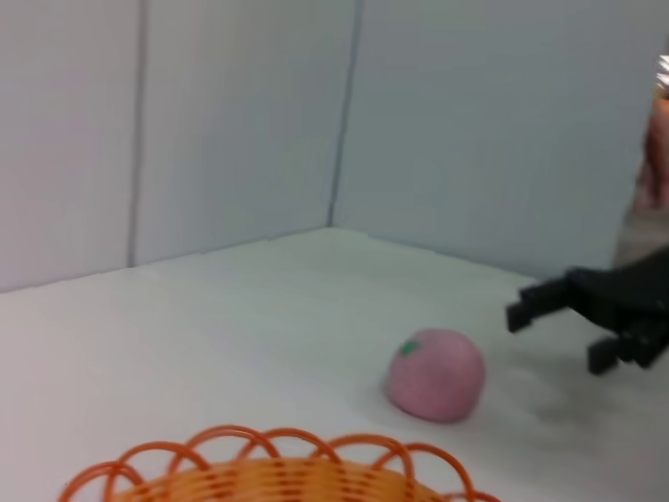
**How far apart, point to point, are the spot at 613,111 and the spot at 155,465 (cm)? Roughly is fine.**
~65 cm

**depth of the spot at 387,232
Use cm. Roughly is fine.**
Maybe 90 cm.

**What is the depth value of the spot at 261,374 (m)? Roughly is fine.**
The camera is 0.44 m from the spot at 261,374.

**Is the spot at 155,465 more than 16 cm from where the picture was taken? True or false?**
true

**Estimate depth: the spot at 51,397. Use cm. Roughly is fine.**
About 37 cm.

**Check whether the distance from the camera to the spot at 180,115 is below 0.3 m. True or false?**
false

